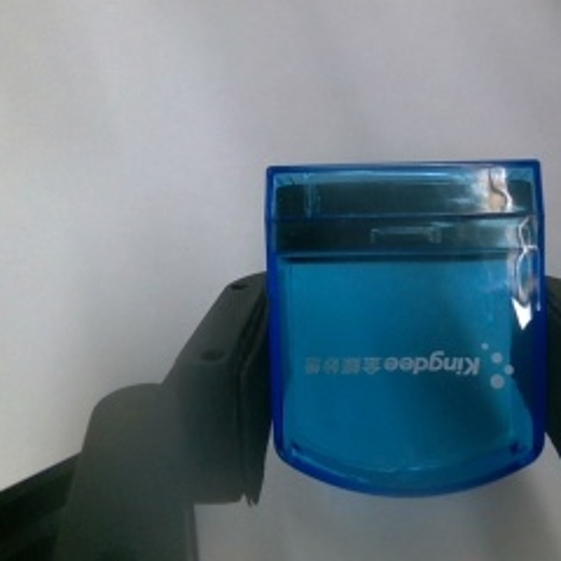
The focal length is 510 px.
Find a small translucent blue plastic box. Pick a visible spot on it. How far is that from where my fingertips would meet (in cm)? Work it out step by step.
Where the fingertips would meet: at (394, 309), depth ≈ 11.2 cm
Small translucent blue plastic box: at (403, 351), depth ≈ 8.1 cm
Forward = object depth − fingertip depth = 8.1 − 11.2 = -3.1 cm
Right of the fingertips ≈ -0.1 cm
Down from the fingertips ≈ 0.5 cm
Total distance = √(forward² + right² + down²) = √((-3.1)² + (-0.1)² + 0.5²) = 3.1 cm
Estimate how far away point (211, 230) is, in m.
0.158
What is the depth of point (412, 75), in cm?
16.9
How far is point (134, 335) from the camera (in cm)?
15.0
